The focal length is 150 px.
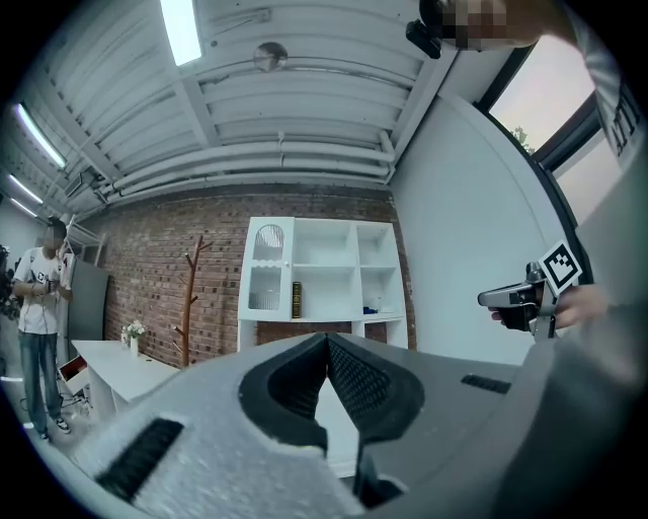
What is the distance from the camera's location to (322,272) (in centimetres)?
103.6

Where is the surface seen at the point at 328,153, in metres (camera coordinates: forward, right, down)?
(1.113, 0.034, -0.869)

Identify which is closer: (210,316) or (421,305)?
(210,316)

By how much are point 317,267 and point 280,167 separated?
1.089 metres

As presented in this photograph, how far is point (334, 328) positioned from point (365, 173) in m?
1.468

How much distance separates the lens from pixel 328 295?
108.8 cm

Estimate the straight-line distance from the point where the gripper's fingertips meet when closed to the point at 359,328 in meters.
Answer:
0.840

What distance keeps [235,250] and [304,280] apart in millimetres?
659

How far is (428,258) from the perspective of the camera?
108.2cm

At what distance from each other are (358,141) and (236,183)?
1388mm

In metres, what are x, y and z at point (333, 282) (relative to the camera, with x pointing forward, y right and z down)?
(1.121, 0.069, 0.173)

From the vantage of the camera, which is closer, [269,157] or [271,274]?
[271,274]

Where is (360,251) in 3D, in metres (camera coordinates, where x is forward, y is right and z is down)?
(1.227, 0.299, -0.058)

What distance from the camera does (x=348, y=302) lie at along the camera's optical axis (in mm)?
1085

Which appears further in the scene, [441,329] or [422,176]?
[422,176]

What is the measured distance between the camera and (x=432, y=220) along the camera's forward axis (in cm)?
103.3

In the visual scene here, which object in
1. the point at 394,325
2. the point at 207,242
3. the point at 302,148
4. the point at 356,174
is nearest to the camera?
the point at 394,325

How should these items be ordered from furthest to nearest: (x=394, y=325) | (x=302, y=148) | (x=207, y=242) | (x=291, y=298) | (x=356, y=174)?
(x=356, y=174), (x=207, y=242), (x=302, y=148), (x=394, y=325), (x=291, y=298)

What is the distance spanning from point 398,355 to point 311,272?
3.181 feet

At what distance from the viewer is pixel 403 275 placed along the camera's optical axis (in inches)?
50.46

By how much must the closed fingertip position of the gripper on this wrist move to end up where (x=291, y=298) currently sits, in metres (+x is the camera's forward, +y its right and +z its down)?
(0.718, -0.194, 0.168)

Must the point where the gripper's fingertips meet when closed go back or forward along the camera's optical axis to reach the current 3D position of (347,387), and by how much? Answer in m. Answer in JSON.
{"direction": "back", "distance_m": 0.031}

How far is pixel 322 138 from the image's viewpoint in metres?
1.335

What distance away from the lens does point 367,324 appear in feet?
3.635

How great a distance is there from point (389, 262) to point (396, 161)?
1.129m

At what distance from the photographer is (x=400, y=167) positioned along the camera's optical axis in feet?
4.606

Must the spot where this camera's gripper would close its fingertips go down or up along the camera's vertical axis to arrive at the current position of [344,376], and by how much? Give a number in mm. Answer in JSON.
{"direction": "down", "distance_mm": 21}
